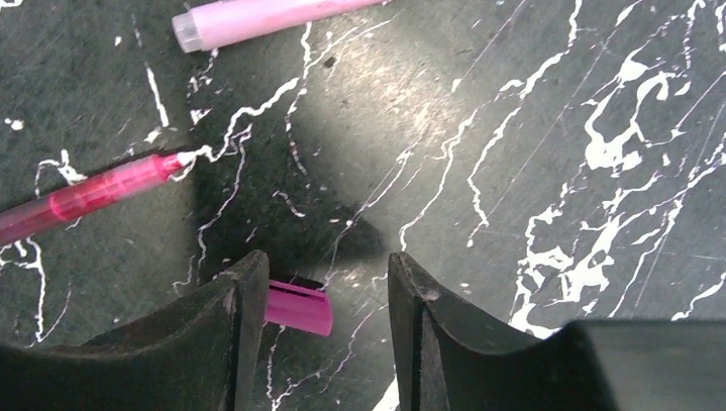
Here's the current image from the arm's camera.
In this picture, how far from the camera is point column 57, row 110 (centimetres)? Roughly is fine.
13 centimetres

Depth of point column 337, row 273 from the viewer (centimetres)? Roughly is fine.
16 centimetres

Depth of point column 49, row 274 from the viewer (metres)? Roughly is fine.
0.14 metres

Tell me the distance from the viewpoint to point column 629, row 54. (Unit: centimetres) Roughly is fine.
16 centimetres

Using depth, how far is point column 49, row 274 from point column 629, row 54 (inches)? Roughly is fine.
8 inches

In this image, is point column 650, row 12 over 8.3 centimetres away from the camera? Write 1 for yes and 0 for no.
1

